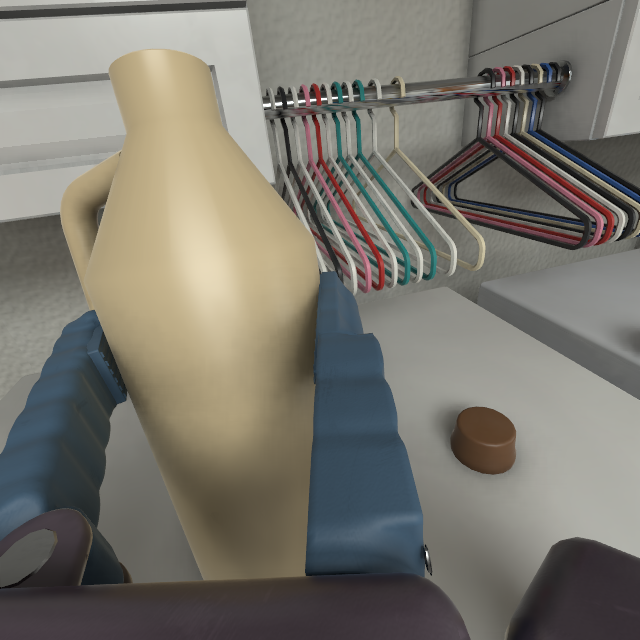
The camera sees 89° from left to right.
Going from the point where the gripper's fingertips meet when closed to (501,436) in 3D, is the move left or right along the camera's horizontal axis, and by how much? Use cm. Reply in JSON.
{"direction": "right", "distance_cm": 14.1}

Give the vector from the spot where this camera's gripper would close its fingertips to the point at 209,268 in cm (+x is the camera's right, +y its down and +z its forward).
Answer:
(-4.3, -0.8, -7.0)

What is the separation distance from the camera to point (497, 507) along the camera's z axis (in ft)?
0.78

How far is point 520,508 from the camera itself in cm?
23.4

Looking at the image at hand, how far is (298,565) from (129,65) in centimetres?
24.7

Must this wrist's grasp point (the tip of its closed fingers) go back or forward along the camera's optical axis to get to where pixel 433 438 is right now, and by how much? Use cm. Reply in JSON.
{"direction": "forward", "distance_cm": 10.3}

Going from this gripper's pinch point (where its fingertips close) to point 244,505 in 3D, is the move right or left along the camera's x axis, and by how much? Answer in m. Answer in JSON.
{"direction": "left", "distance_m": 0.037}

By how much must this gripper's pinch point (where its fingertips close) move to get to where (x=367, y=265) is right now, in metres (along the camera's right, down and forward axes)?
(0.045, -0.041, 0.123)

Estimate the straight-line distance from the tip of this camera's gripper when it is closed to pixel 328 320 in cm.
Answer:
6.1

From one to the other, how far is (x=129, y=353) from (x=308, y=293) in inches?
3.22

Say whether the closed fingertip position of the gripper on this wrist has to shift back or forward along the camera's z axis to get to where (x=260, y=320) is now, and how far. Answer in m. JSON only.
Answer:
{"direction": "back", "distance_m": 0.057}

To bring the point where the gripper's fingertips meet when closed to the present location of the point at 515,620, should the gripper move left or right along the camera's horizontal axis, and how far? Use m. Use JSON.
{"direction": "right", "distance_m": 0.034}

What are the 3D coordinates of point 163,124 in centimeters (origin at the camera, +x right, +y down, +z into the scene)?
(-6.6, -8.2, 13.7)

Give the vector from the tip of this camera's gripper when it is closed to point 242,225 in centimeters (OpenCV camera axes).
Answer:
(-3.3, -2.7, -6.1)

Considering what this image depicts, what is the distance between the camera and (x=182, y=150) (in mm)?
135

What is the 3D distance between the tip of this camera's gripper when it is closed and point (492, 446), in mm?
179

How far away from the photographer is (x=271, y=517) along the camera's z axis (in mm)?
161

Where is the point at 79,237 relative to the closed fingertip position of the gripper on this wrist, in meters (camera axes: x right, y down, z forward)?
(-0.141, -0.037, -0.003)

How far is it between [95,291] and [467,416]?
10.88 inches

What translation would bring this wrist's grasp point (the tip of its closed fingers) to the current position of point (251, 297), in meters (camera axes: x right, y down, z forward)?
(-0.029, 0.002, -0.061)
